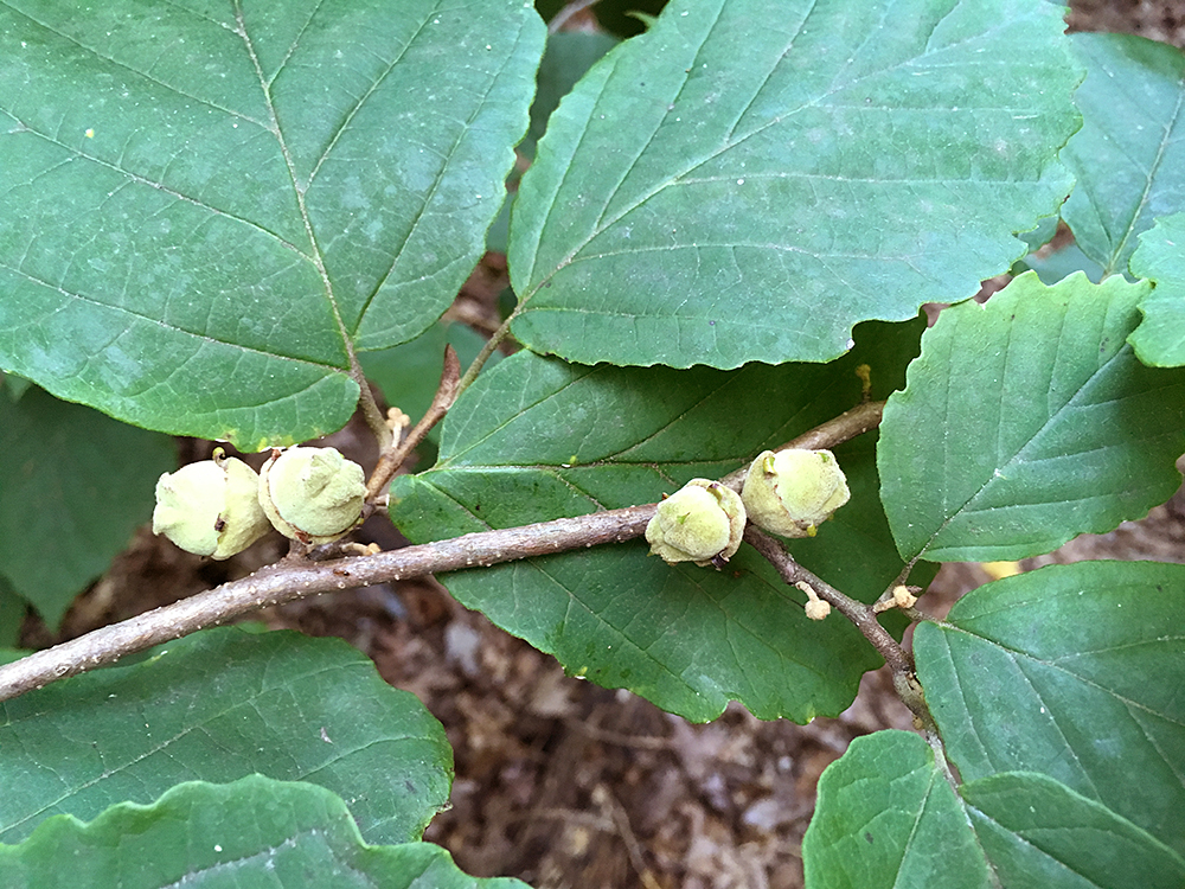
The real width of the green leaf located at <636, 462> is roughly 0.04 m.
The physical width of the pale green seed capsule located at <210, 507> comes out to 0.01 m.
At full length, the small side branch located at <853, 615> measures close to 0.03 m.
